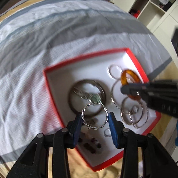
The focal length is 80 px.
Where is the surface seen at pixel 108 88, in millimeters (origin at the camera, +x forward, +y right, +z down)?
(181, 43, -1)

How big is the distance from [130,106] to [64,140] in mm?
166

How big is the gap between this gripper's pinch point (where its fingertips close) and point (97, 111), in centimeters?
3.1

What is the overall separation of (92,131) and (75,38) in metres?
0.240

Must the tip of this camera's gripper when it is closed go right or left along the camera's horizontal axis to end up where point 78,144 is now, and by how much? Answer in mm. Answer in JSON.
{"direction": "left", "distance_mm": 31}

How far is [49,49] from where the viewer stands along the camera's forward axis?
18.5 centimetres

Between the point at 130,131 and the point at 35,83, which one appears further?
the point at 35,83

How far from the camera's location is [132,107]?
0.584ft

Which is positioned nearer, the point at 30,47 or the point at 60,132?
the point at 60,132

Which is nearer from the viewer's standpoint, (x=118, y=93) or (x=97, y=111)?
(x=97, y=111)

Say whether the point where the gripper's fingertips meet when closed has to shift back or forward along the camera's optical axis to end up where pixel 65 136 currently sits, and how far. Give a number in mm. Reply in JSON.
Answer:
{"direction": "back", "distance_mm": 58}

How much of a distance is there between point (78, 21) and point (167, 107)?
1.126ft

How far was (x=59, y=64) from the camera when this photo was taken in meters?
0.141

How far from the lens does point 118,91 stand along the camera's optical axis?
0.601ft

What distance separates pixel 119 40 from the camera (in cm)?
23.4

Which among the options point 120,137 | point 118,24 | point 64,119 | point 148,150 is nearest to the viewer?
point 148,150

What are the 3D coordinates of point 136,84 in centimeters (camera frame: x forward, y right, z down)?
(12.8, 8.0, -0.8)

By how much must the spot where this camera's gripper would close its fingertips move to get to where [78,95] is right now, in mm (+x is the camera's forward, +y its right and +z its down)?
(35, -31, -27)

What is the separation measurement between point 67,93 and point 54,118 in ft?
0.183

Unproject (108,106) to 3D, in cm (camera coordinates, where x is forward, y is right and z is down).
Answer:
(16.9, 4.0, 3.7)

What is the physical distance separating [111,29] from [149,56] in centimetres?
17.9

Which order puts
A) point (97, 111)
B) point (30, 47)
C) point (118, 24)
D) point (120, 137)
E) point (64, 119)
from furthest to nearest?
point (118, 24)
point (30, 47)
point (97, 111)
point (64, 119)
point (120, 137)

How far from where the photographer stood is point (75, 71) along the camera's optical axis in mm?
177

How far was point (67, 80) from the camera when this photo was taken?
0.169 m

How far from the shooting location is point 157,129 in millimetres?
167

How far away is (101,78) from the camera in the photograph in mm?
184

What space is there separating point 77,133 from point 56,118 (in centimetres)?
7.8
